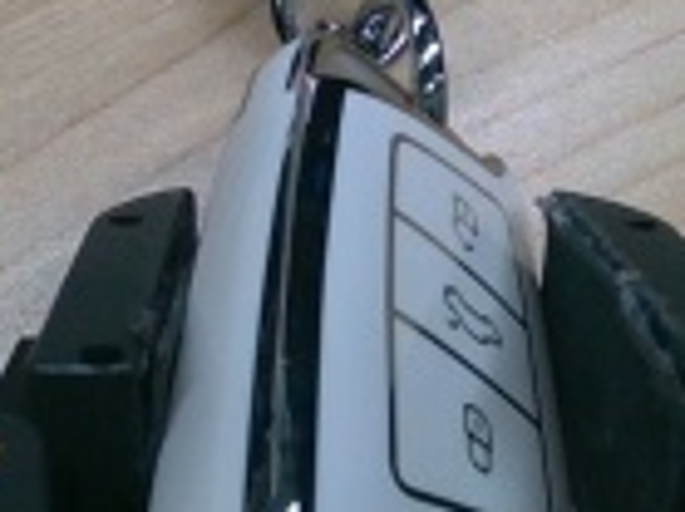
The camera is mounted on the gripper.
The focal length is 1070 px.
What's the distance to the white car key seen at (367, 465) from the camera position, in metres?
0.076 m.
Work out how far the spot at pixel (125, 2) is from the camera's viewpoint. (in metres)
0.131 m.
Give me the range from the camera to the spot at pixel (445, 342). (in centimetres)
8.6 cm.
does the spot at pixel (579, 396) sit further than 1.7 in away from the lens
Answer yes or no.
Yes.
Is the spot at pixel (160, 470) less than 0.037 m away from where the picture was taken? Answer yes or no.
No.
